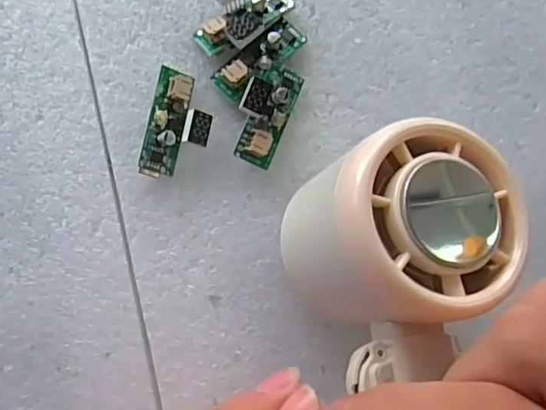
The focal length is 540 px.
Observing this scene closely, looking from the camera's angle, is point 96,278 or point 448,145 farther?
point 96,278

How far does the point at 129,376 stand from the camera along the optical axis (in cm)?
18.6

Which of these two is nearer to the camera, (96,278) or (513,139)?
(96,278)

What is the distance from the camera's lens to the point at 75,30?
19.5cm

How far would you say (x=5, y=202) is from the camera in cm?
18.6

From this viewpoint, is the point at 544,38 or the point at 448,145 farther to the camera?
the point at 544,38

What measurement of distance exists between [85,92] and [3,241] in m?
0.061

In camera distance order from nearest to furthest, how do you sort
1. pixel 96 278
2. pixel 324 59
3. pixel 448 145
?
1. pixel 448 145
2. pixel 96 278
3. pixel 324 59

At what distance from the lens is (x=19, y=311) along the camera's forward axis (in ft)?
0.599

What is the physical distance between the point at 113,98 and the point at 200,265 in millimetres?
69

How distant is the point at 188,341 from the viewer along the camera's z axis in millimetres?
190

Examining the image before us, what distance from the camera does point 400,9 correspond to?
8.65 inches

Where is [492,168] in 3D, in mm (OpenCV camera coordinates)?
(61, -10, 159)

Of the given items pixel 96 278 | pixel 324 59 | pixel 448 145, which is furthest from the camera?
pixel 324 59

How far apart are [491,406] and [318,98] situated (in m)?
0.126

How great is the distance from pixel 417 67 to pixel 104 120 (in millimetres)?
122

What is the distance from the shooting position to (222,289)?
0.639ft

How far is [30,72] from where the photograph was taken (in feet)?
0.630

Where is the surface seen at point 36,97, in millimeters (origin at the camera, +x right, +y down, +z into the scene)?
(-87, -39, 192)

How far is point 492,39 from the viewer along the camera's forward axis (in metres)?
0.224

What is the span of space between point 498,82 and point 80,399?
19.6 cm

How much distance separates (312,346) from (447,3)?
0.144 metres

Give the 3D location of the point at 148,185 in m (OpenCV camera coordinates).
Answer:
(-0.046, -0.007, 0.194)
